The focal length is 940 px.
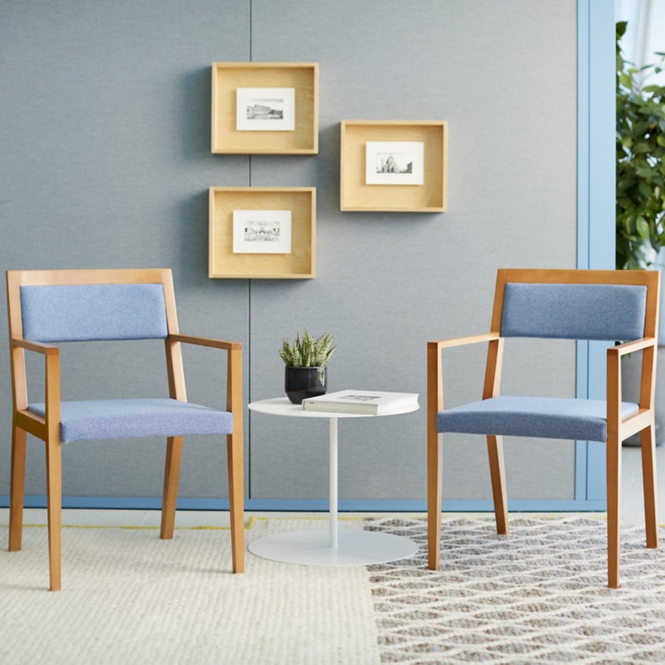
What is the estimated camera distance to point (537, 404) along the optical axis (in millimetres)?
2703

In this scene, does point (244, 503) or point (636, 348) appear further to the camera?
point (244, 503)

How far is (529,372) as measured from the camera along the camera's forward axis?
338 cm

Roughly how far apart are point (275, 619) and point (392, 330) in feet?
4.62

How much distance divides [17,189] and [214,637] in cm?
195

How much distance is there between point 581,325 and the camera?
294 centimetres

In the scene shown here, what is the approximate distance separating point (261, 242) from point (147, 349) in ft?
1.84

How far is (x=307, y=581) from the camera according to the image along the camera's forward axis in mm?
2490

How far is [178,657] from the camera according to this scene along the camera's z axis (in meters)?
1.94

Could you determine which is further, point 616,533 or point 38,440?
point 38,440

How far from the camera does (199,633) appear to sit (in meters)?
2.09

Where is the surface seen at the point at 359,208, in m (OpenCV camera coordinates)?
(0.09, -0.43, 3.29)

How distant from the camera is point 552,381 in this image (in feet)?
11.1

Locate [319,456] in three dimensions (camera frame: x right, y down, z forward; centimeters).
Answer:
(-5, 45, 340)

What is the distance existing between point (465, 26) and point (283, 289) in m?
1.13

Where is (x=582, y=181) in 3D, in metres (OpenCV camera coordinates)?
(0.89, -0.54, 3.34)

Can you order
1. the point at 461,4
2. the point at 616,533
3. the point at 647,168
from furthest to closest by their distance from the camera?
the point at 647,168, the point at 461,4, the point at 616,533

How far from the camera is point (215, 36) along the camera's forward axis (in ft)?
11.0

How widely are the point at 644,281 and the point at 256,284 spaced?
132cm

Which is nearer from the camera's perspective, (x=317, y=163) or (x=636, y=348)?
(x=636, y=348)

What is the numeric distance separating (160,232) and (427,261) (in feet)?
3.14

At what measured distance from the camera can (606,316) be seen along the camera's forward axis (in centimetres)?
290

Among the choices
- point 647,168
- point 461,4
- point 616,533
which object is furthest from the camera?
point 647,168
